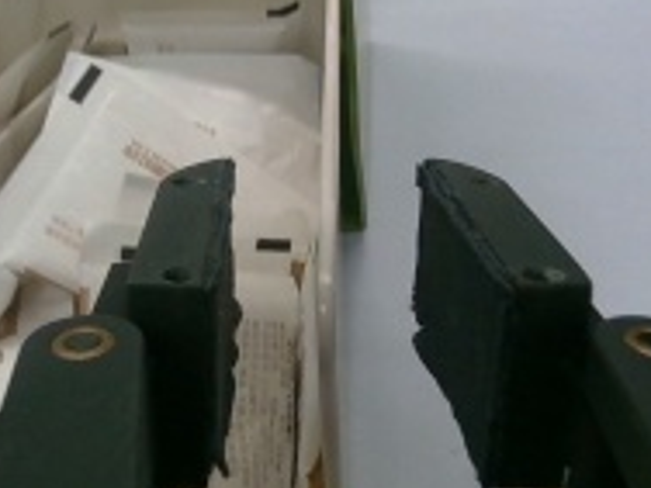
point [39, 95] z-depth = 7.3 inches
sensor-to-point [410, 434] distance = 8.0 inches
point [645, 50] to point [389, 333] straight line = 7.0 inches
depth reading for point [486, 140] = 11.1 inches
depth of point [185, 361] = 3.1 inches
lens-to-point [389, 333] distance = 8.9 inches
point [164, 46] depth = 7.6 inches
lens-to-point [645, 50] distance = 12.3 inches
